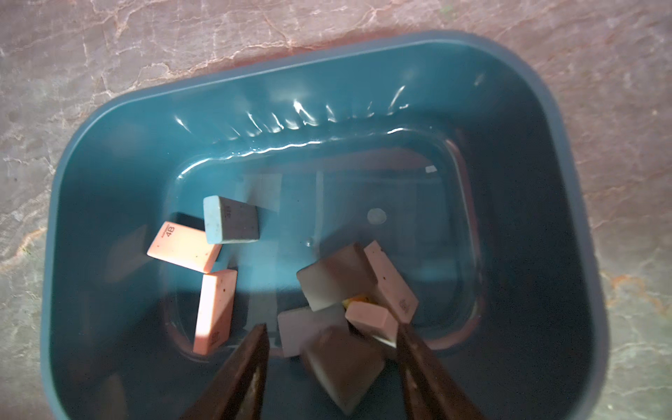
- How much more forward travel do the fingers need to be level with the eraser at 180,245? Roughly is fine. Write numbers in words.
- seven centimetres
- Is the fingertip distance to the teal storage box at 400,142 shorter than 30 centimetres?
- yes
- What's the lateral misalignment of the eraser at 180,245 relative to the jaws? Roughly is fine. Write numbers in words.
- left by eleven centimetres
